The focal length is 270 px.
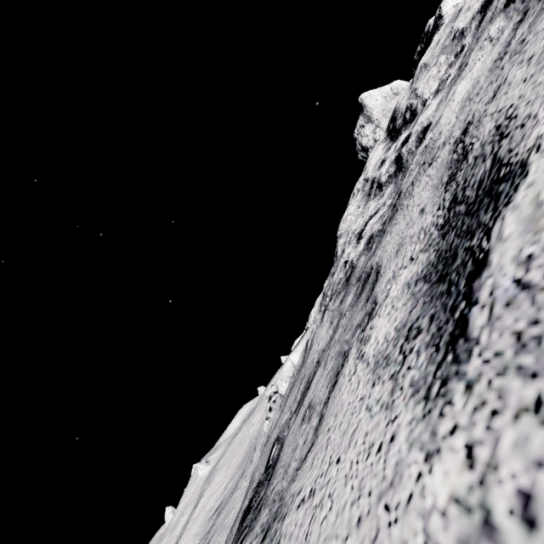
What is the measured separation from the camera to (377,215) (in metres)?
4.92

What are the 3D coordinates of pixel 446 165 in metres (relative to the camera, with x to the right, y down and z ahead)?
(1.19, -0.73, 1.85)

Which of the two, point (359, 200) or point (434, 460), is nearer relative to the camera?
point (434, 460)

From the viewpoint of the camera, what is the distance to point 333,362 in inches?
88.6

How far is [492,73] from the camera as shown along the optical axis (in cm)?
193

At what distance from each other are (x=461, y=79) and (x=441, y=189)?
2.59 meters

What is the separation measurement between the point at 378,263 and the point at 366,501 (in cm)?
214

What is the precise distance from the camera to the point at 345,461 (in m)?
0.99

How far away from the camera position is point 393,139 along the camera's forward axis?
7.06m

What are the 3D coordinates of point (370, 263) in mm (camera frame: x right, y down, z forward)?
(1133, -103, 3139)

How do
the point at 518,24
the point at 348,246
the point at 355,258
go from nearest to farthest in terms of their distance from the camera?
the point at 518,24
the point at 355,258
the point at 348,246

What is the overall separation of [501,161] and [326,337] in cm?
321

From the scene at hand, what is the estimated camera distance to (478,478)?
463mm

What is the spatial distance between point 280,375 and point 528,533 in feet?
153

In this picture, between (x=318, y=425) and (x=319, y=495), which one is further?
(x=318, y=425)

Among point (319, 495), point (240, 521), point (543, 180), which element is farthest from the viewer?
point (240, 521)

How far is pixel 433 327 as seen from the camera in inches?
36.9

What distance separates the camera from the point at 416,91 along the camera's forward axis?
6102mm

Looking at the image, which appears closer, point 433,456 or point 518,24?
point 433,456

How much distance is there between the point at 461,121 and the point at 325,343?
9.07 feet

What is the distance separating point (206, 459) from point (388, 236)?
85018 millimetres

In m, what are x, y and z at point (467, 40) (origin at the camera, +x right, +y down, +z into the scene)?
(3.43, -4.07, 4.78)

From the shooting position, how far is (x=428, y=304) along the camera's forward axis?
3.56ft
